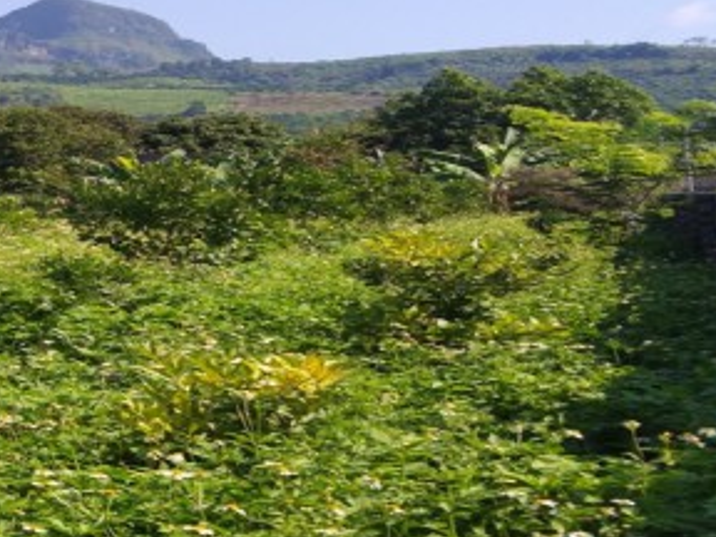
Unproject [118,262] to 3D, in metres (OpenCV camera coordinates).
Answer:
(-2.39, -0.06, 12.77)

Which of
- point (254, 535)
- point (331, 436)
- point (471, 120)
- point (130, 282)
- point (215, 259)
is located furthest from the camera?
point (471, 120)

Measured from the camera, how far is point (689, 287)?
12.4 metres

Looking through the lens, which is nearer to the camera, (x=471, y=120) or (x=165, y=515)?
(x=165, y=515)

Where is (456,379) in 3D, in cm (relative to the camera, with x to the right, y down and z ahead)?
(56, 64, 771)

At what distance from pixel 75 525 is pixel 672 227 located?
48.5 ft

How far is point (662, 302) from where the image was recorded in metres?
11.1

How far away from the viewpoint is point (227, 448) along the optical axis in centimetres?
612

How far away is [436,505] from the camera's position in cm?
491

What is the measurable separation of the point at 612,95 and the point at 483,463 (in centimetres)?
5422

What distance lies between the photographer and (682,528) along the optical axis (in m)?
4.54

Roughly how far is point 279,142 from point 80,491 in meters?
32.6

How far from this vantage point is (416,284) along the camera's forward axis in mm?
10502

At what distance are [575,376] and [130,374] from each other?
2.69m

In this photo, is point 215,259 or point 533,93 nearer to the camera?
point 215,259

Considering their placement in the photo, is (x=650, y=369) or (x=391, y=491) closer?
(x=391, y=491)

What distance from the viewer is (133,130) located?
172 ft

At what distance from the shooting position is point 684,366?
8.39 m

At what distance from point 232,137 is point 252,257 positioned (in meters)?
27.9

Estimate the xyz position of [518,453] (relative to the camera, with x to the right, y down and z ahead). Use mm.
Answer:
(684, 802, 5777)

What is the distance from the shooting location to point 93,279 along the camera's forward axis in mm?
11350

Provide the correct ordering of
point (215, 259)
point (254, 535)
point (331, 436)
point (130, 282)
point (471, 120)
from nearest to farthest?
point (254, 535), point (331, 436), point (130, 282), point (215, 259), point (471, 120)

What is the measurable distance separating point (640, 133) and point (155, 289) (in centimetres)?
4781
